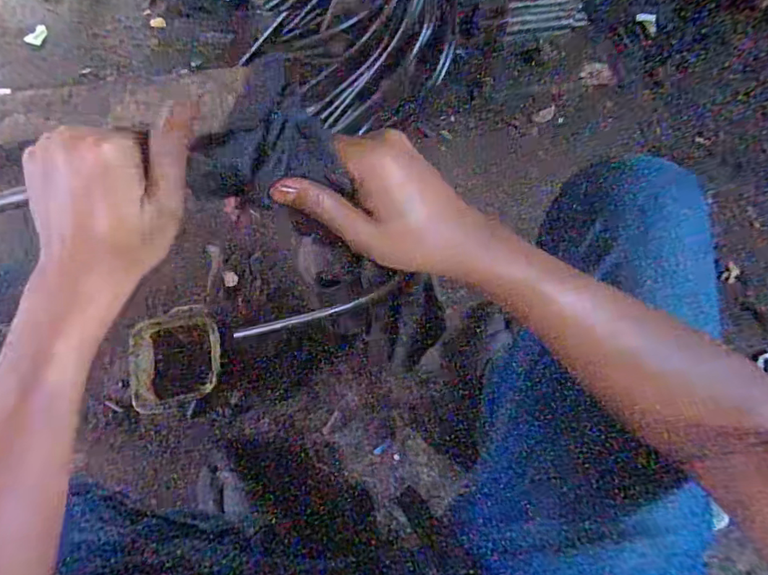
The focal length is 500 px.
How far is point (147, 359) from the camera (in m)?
0.757
